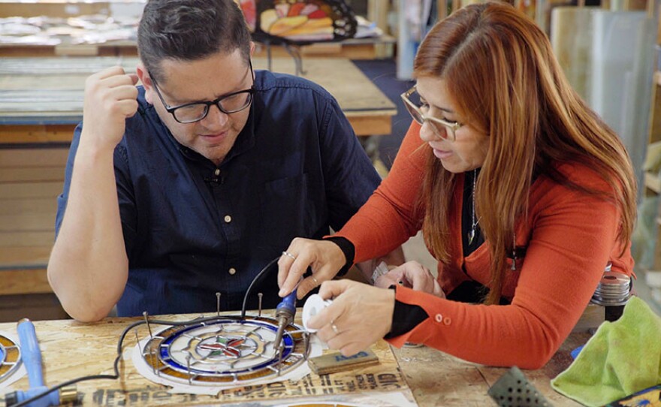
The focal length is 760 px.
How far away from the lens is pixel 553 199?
1.34 m

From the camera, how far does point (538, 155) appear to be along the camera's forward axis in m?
1.36

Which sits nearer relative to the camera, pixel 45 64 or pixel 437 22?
pixel 437 22

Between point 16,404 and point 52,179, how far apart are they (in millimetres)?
2365

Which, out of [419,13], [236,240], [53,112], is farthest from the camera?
[419,13]

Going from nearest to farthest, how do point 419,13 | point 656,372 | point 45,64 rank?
point 656,372 < point 45,64 < point 419,13

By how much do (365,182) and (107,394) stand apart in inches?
35.0

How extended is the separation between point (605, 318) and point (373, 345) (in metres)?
0.44

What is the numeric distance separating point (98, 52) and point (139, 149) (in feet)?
8.40

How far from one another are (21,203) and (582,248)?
272 centimetres

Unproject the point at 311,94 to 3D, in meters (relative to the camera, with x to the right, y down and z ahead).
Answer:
(-0.05, -0.27, 1.85)

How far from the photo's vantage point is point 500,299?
59.1 inches

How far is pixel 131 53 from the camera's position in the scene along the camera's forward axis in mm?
3975

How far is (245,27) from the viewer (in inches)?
62.9

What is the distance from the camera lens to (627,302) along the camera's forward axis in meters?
1.25

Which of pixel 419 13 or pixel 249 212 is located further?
pixel 419 13

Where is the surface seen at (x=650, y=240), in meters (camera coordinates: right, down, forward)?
(1.54, 0.18, 3.65)

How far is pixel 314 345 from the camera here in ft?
4.42

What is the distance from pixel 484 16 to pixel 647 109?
2.62m

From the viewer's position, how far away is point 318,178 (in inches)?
72.9

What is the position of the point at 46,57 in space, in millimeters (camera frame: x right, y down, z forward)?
(-1456, -750, 3902)

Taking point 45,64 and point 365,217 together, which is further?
point 45,64

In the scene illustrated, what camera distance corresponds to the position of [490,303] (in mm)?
1447
